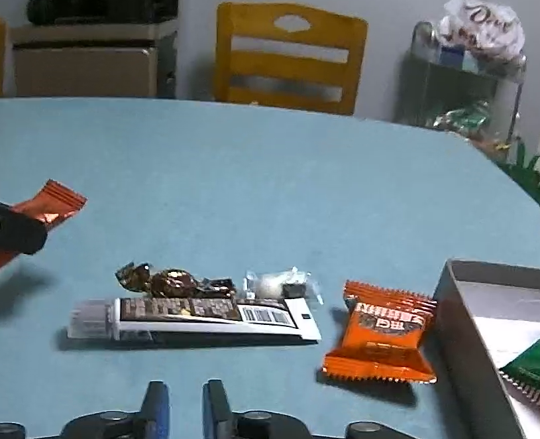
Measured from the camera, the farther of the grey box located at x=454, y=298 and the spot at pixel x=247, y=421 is the grey box located at x=454, y=298.
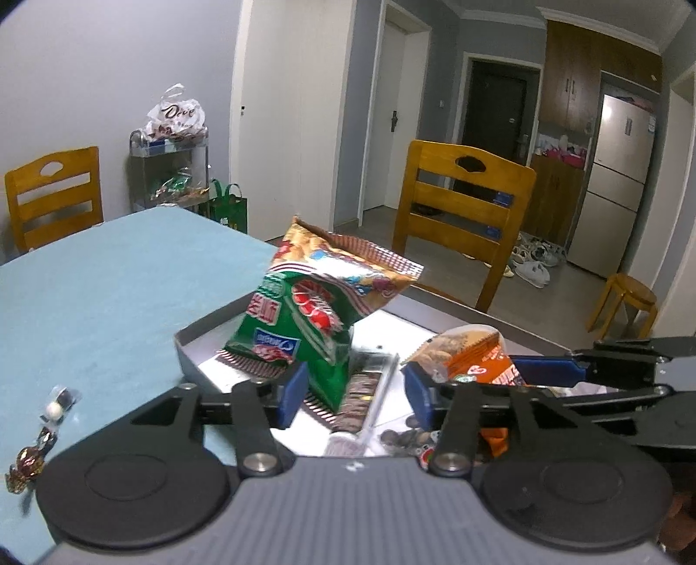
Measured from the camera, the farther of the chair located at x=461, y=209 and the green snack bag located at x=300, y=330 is the chair.
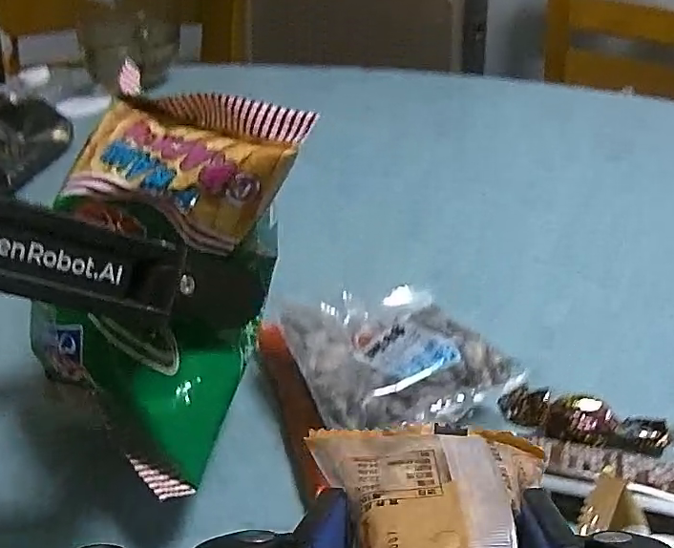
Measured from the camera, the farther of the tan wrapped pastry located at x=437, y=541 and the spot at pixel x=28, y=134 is the spot at pixel x=28, y=134.
